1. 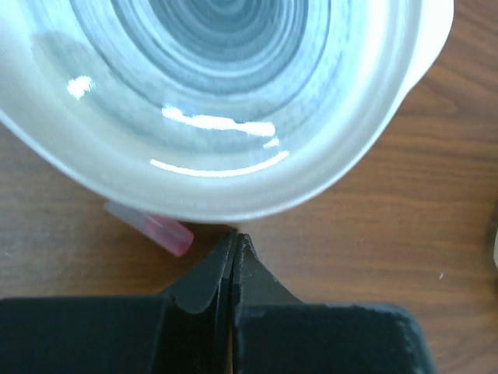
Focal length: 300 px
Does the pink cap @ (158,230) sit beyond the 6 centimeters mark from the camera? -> yes
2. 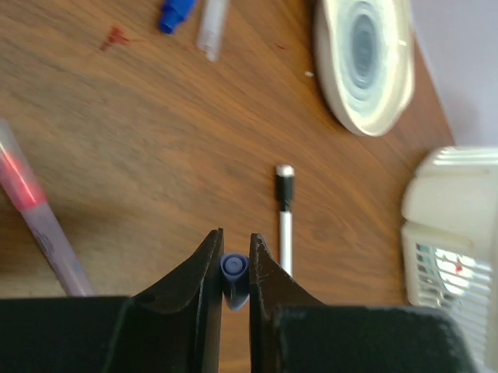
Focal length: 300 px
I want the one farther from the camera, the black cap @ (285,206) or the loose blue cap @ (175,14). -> the black cap
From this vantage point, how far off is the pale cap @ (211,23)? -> ~19.7 centimeters
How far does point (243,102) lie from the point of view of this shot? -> ~22.9 centimeters
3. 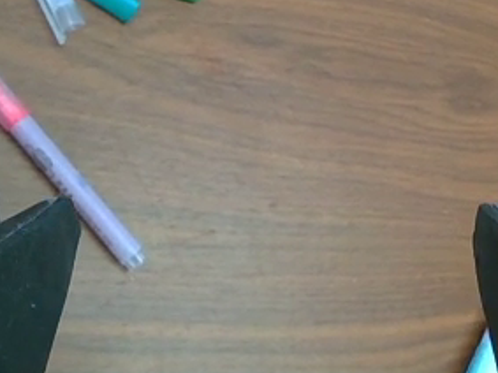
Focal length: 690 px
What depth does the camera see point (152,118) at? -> ~33.0 centimeters
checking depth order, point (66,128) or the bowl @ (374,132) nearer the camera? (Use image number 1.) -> point (66,128)
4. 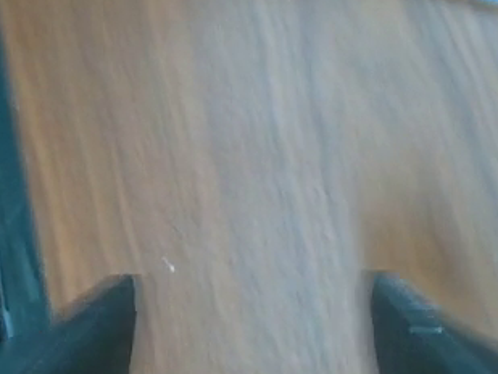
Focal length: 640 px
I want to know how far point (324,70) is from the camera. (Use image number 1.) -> ~14.3 centimeters
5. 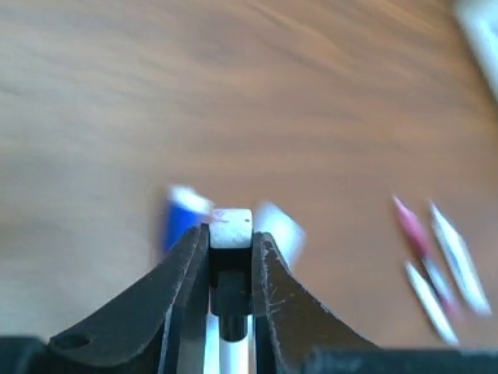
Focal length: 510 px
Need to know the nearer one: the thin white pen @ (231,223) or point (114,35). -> the thin white pen @ (231,223)
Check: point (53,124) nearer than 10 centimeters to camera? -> no
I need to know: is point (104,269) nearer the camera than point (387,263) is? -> yes
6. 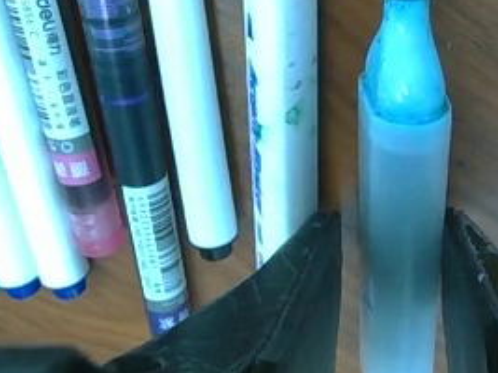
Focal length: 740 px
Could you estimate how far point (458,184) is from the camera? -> ~14.8 centimeters
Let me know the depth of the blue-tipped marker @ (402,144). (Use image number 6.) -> ~12.1 centimeters
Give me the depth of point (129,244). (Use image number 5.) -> ~23.5 centimeters
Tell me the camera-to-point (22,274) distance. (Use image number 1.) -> ~12.0 centimeters
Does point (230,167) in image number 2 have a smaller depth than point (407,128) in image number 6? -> no
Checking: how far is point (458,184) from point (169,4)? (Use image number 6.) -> ~6.7 centimeters
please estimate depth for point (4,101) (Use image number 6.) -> ~14.4 centimeters
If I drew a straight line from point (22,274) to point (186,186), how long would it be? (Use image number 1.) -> ~7.4 centimeters
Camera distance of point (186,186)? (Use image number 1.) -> ~12.9 centimeters
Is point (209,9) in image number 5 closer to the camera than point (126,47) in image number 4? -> yes
